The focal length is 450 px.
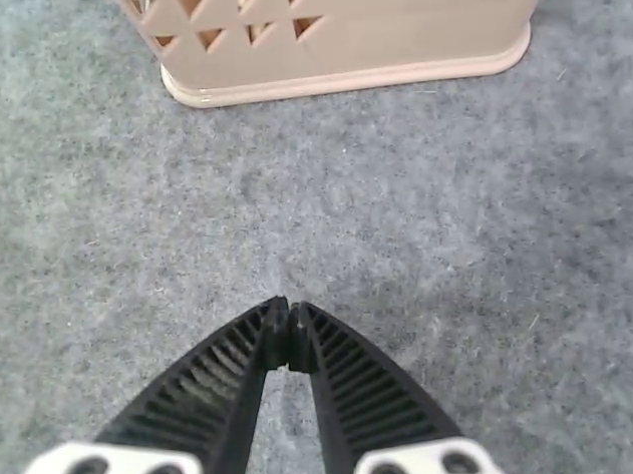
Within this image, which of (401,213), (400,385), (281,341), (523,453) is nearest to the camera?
(400,385)

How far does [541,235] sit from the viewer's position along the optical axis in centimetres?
15.6

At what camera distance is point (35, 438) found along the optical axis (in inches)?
6.10

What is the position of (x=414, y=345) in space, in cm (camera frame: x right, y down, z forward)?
(3.3, 3.6, 15.1)

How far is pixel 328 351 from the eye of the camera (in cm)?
10.8

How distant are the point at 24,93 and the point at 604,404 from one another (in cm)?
25.0

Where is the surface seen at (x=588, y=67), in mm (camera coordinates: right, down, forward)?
(104, -65, 172)

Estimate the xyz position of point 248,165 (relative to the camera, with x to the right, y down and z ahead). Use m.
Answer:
(-0.026, -0.028, 0.176)

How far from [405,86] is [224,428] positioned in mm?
145

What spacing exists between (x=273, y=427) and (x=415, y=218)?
87 mm

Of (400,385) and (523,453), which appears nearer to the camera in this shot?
(400,385)

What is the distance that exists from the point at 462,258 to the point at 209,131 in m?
0.11

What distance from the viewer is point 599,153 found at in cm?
16.2

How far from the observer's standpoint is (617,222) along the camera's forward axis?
155 mm

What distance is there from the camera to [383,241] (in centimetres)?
16.2

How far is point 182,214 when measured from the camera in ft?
0.57

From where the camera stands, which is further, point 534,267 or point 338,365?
point 534,267

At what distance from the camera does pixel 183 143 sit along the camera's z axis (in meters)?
0.18

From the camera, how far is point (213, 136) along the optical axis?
7.13 inches

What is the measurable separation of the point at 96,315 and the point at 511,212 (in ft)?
0.50

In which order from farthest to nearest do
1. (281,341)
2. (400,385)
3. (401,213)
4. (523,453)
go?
(401,213) → (523,453) → (281,341) → (400,385)

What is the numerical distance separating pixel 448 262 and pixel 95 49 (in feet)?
0.57

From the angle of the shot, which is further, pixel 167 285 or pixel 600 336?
pixel 167 285
